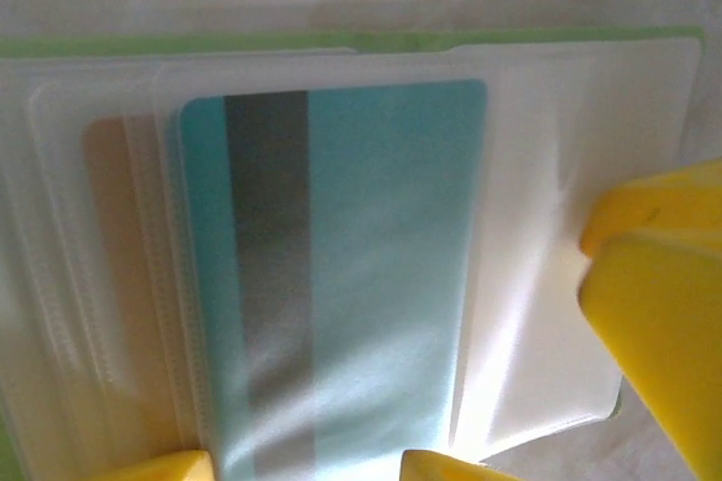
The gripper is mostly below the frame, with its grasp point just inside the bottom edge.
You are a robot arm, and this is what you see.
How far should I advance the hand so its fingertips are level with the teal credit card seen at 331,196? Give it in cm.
around 1.0 cm
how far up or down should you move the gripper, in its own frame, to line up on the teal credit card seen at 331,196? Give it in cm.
up by 4.9 cm
